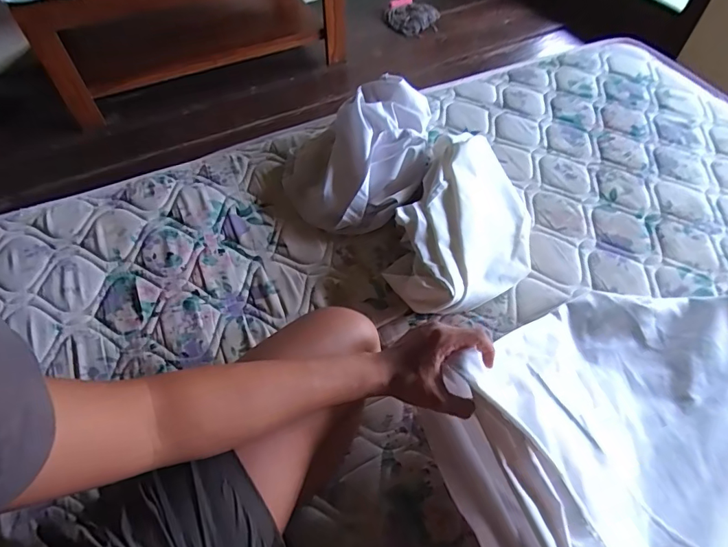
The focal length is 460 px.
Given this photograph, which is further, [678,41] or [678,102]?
[678,41]

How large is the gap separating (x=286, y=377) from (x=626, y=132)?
0.935 m

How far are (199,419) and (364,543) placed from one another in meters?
0.289

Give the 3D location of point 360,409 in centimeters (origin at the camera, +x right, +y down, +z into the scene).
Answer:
(-0.5, 16.8, 57.0)

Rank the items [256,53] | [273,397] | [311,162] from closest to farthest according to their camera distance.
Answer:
[273,397], [311,162], [256,53]

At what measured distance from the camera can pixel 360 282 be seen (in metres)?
0.757

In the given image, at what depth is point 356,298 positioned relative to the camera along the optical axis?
74.1 cm

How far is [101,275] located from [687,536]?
34.01 inches

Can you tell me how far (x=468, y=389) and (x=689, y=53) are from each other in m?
2.359

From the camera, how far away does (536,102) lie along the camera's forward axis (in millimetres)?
1075

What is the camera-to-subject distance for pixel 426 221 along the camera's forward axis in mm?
741

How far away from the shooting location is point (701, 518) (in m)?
0.495

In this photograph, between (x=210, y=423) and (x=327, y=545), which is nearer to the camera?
(x=210, y=423)

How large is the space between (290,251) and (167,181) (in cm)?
29.1

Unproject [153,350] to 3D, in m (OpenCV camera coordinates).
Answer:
(-0.314, 0.114, 0.687)

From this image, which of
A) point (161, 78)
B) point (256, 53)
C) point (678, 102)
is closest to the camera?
point (678, 102)

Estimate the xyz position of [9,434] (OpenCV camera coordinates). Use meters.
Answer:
(-0.205, 0.093, 0.266)

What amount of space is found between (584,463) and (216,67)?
6.694 ft

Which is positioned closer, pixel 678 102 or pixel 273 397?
pixel 273 397

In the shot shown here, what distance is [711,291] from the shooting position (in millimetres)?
758

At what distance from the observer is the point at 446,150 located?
0.852m

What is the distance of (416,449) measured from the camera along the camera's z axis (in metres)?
0.617

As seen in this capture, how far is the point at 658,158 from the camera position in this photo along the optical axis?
0.952m
